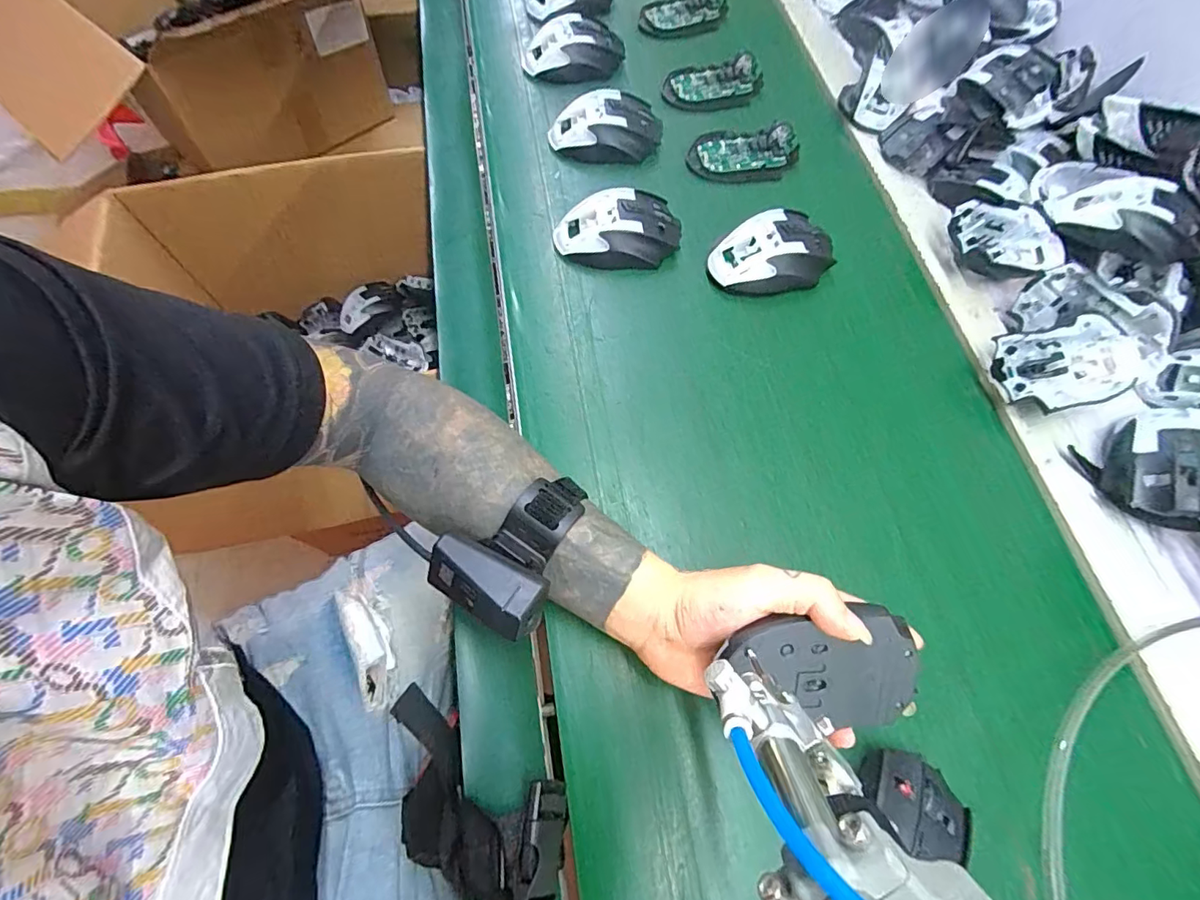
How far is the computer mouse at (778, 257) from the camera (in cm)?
47.1
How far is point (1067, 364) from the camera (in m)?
0.405
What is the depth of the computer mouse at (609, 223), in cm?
47.8
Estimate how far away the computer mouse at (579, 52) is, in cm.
58.7
